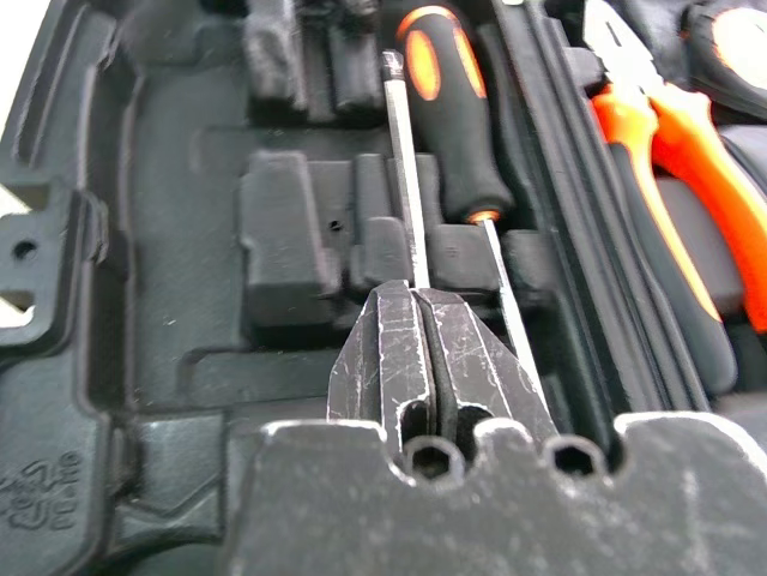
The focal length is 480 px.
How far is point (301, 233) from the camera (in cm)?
11.9
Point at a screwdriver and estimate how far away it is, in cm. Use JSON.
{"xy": [448, 95], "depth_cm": 14.7}
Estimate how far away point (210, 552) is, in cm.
9.3
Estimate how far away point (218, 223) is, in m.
0.137
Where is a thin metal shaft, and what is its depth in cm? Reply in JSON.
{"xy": [396, 87], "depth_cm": 15.2}
